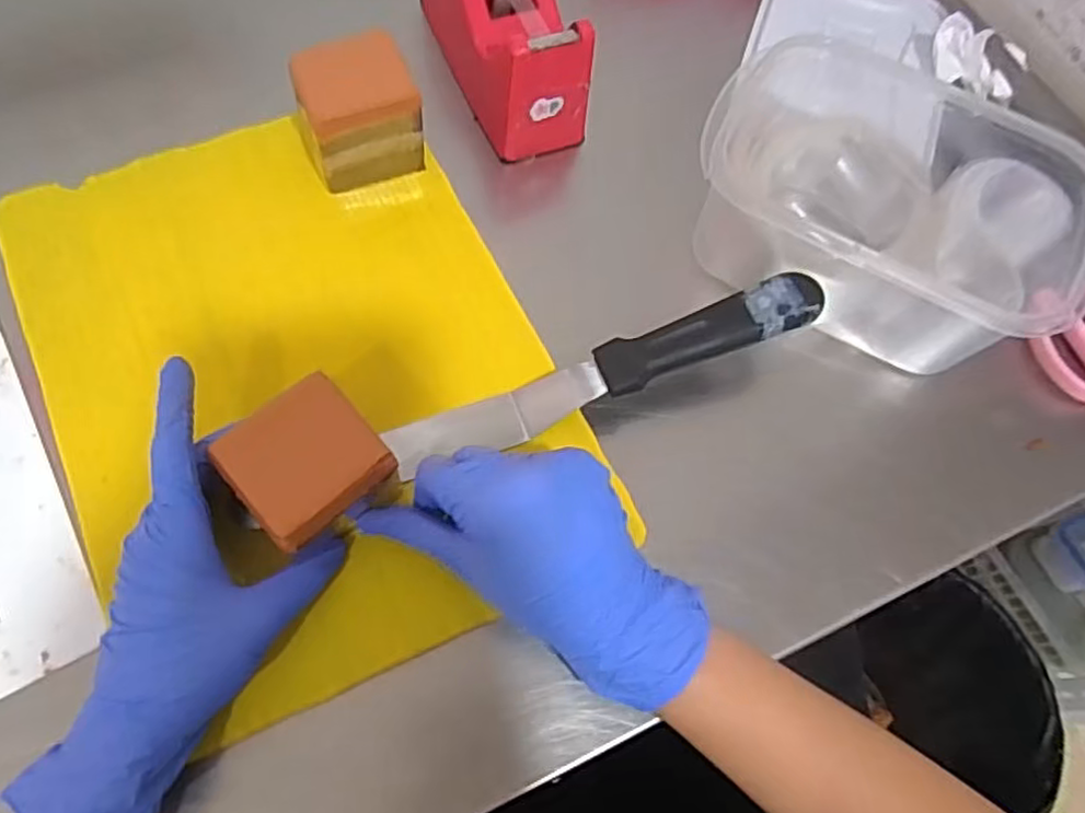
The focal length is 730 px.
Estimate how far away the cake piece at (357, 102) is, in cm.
42.7
